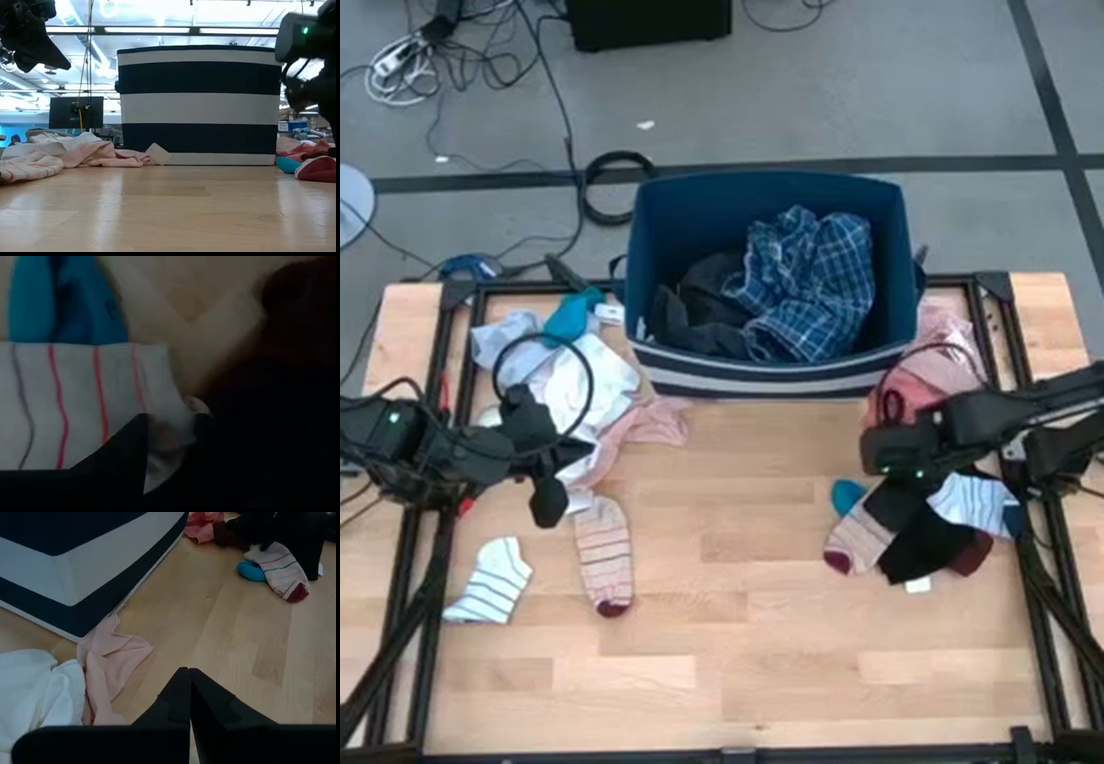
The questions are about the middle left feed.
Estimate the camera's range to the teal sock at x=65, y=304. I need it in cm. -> roughly 10.1 cm
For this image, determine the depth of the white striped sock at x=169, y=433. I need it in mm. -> roughly 105 mm
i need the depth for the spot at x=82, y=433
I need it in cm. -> roughly 11.7 cm
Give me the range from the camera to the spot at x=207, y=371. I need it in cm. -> roughly 12.0 cm
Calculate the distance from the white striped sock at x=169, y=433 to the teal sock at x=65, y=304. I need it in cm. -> roughly 7.6 cm
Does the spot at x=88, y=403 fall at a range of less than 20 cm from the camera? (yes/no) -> yes
